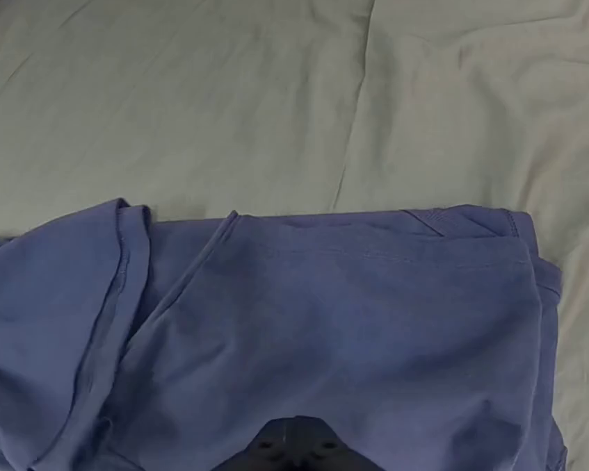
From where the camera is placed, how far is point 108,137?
0.317 m

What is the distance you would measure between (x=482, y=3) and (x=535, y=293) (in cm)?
36.8

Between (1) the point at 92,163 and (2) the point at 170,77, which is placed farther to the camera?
(2) the point at 170,77

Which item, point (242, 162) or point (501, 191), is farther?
point (242, 162)

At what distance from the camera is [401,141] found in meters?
0.264

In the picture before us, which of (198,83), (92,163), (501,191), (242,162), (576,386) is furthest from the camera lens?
(198,83)

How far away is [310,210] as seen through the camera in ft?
0.802

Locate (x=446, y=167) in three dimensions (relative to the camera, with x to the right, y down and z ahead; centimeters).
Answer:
(10.1, -4.6, 24.9)

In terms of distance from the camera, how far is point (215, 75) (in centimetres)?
33.9

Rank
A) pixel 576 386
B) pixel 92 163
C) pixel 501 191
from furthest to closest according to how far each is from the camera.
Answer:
pixel 92 163
pixel 501 191
pixel 576 386

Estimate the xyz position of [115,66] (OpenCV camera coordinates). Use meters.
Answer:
(-0.198, -0.191, 0.387)

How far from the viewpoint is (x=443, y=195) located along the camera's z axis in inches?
9.35

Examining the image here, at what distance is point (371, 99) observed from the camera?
0.290m

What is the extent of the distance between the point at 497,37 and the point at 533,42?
0.039m

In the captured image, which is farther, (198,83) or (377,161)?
(198,83)

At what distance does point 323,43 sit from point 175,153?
0.174 metres

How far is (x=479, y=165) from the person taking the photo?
0.807 ft

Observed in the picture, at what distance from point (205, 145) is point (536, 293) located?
0.241 m

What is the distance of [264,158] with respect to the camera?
0.273m

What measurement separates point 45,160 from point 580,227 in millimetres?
435

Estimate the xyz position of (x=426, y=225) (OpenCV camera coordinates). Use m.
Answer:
(0.071, -0.006, 0.204)

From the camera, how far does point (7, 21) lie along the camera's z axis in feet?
2.094

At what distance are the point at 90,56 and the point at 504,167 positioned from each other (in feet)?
1.523
